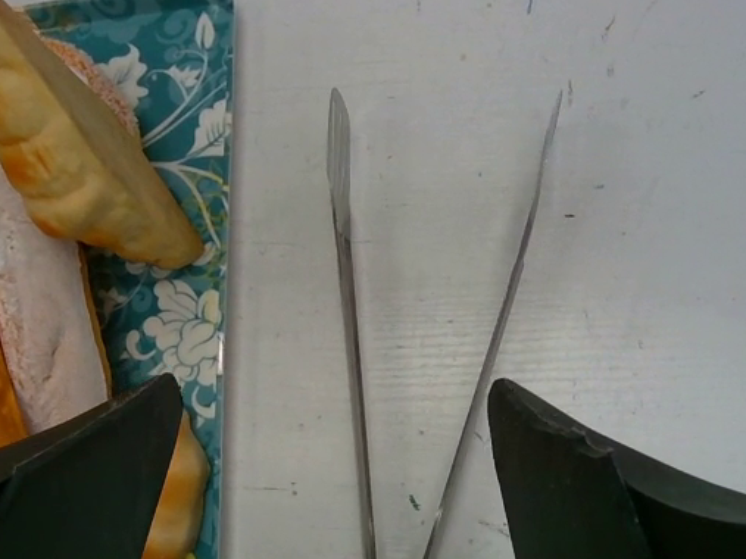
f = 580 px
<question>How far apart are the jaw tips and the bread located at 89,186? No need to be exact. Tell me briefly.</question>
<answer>162 millimeters.</answer>
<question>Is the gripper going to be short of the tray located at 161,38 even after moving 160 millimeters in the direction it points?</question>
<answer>Yes.</answer>
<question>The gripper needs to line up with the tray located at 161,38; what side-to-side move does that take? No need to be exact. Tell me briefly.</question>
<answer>About 117 millimeters left.</answer>
